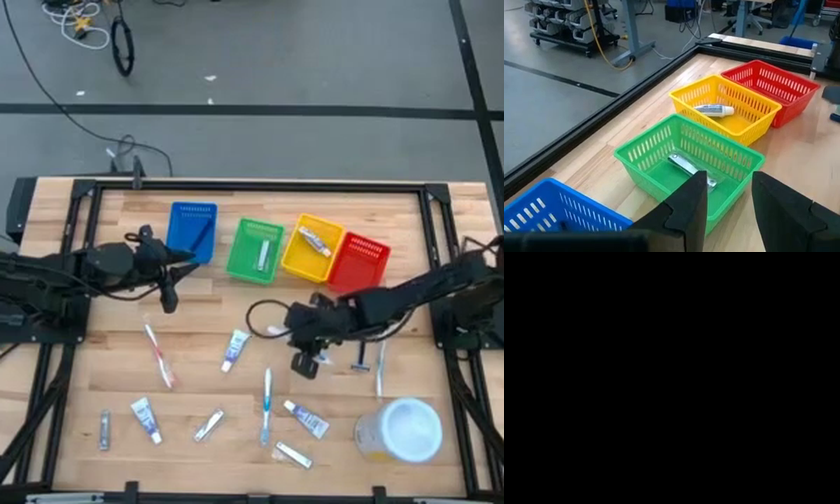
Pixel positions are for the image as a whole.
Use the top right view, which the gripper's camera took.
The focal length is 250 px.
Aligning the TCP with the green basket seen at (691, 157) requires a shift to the left.
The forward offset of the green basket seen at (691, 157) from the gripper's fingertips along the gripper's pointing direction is 243 mm.
